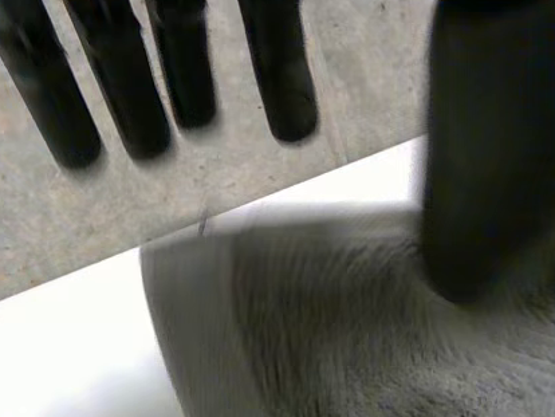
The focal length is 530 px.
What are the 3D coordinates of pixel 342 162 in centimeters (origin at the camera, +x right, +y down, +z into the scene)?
(7.1, -5.0, 58.1)

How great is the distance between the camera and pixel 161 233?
502mm

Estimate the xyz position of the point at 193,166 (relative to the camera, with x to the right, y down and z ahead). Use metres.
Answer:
(-0.081, -0.040, 0.511)

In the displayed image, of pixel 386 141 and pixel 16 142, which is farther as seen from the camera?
pixel 386 141

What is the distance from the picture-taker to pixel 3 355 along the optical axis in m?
0.342

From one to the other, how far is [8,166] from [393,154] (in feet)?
1.228

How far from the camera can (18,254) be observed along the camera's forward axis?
450mm

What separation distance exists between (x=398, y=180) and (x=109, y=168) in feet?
0.868

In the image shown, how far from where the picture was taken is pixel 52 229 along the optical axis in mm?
461

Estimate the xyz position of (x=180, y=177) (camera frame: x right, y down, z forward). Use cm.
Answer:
(-9.4, -2.9, 50.6)

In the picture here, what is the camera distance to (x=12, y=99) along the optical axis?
44.0 cm

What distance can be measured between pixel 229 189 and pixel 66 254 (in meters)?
0.166

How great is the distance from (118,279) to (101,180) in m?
0.102

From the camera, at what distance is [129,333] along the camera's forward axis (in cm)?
34.0

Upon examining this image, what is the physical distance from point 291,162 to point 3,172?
0.274 m

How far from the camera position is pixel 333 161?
22.67 inches

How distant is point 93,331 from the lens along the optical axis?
0.350 metres

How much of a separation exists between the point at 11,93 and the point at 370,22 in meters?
0.373

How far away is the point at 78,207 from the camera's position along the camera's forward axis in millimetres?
468
